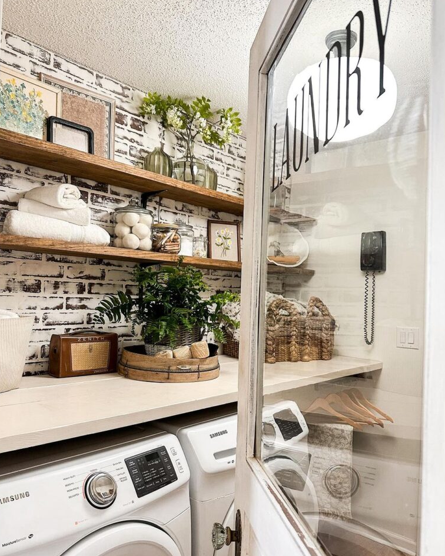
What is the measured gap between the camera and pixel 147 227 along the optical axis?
2.06 metres

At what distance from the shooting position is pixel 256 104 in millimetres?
934

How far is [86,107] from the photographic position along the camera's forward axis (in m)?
2.05

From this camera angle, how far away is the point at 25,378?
181 centimetres

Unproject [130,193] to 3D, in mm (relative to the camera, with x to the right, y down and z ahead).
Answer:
(-478, -439, 2265)

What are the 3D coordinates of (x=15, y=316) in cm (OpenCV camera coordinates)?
(-73, 14, 153)

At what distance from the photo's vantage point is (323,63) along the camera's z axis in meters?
0.63

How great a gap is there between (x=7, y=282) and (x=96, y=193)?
599 mm

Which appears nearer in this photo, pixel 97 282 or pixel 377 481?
pixel 377 481

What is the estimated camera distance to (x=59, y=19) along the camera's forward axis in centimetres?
171

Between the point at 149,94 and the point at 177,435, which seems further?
the point at 149,94

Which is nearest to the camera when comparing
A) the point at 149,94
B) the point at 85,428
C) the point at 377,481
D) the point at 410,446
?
the point at 410,446

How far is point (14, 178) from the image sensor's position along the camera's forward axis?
1.85 m

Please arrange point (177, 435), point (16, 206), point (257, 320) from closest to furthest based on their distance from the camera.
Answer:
point (257, 320) → point (177, 435) → point (16, 206)

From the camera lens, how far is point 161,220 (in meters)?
2.39

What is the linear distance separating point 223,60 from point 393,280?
1.85 m

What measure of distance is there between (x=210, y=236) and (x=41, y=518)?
6.01 ft

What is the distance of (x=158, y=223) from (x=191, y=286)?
1.61 feet

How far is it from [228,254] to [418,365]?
2336mm

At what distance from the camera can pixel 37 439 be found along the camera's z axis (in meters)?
1.16

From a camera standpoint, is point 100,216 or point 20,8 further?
point 100,216

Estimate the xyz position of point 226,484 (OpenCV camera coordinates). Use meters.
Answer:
(0.01, 0.74, 1.54)

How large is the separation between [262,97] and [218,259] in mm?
1733
